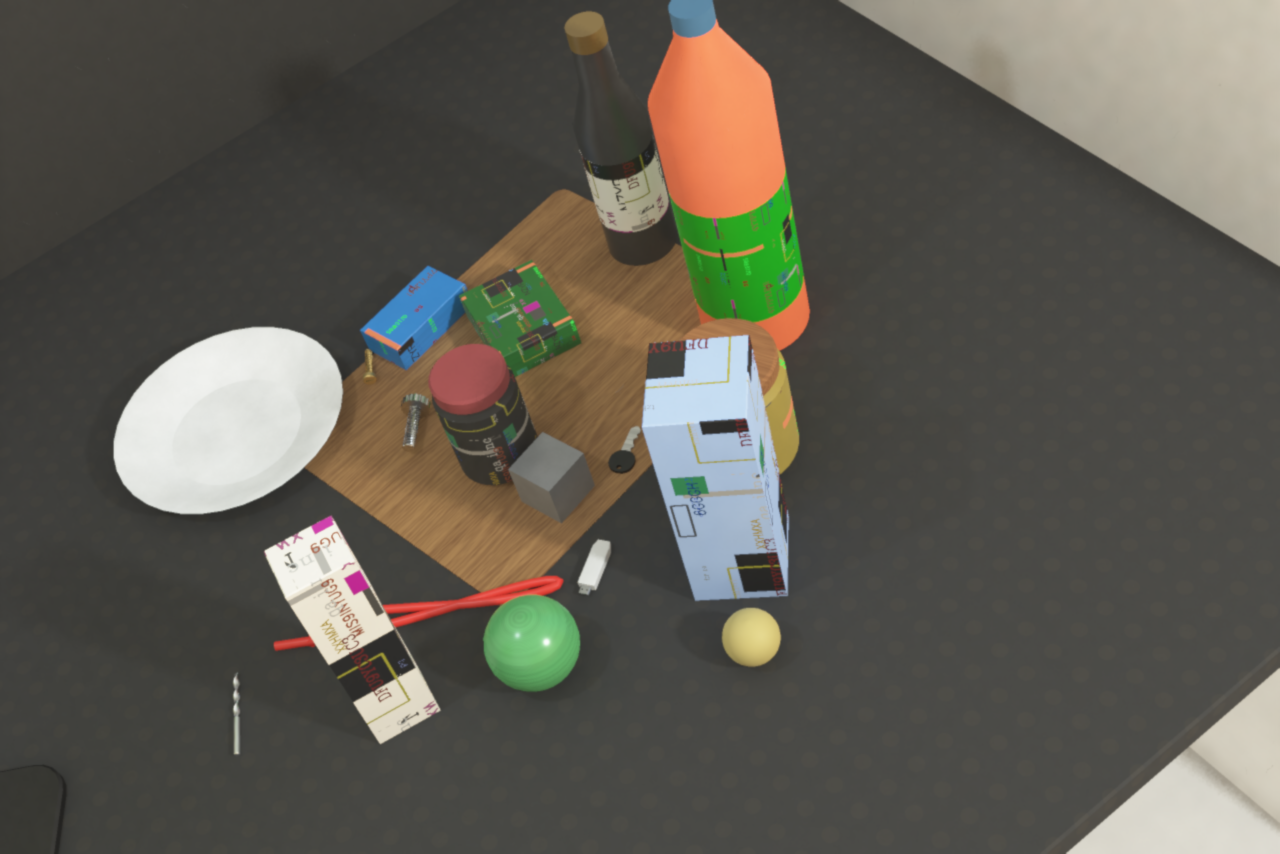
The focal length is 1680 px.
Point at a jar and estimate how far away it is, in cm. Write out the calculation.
Position in the image: (481, 411)
Edge pixels: (457, 348), (510, 481)
Apparent size = sqrt((510 - 457)**2 + (481 - 348)**2) = 143 px
Real size ~ 11.2 cm
Depth = focal length * real size / apparent size = 1680 * 11.2 / 143 = 131.6 cm
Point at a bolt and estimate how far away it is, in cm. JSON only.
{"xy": [414, 413], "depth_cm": 134.2}
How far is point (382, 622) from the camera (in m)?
1.090
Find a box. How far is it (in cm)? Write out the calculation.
Position in the image: (415, 318)
Edge pixels: (379, 354), (454, 279)
Apparent size = sqrt((454 - 379)**2 + (354 - 279)**2) = 106 px
Real size ~ 9.0 cm
Depth = focal length * real size / apparent size = 1680 * 9.0 / 106 = 142.6 cm
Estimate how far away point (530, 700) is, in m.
1.174
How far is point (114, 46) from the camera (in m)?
1.511
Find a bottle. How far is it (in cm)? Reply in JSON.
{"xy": [618, 150], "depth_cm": 132.2}
